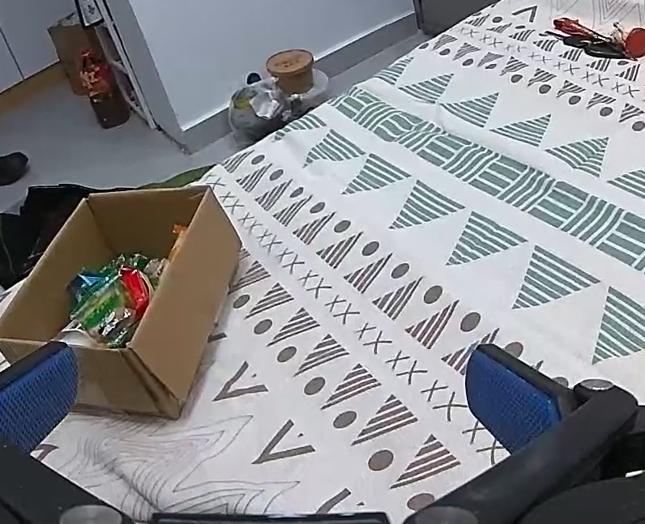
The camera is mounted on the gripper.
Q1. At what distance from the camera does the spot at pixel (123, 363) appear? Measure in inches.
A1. Approximately 16.6 in.

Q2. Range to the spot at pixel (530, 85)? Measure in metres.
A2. Close to 0.696 m.

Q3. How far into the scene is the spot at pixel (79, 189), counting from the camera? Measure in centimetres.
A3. Somewhere near 130.0 cm.

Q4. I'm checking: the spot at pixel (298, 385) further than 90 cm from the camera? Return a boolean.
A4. False

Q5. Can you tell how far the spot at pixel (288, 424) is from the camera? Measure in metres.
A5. It's 0.439 m away.

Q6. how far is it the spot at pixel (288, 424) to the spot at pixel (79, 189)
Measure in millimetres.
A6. The distance is about 1051 mm.

